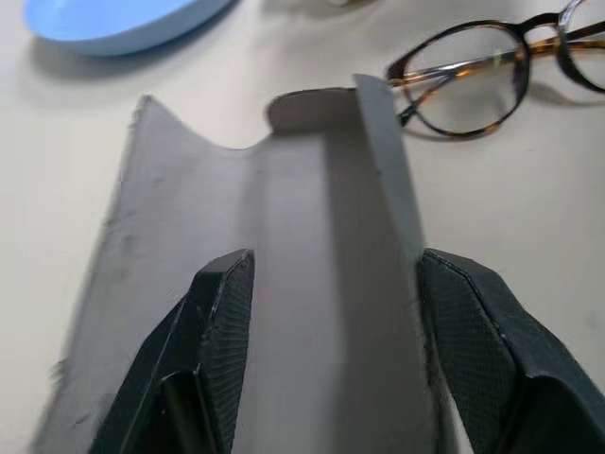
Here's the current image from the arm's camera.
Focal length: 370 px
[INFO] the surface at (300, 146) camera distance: 0.17 meters
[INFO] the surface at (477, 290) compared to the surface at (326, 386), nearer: the surface at (477, 290)
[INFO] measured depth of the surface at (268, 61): 0.22 meters
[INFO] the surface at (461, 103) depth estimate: 0.16 meters
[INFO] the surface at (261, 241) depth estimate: 0.15 meters
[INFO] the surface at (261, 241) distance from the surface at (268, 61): 0.13 meters
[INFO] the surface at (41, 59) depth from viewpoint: 0.30 meters
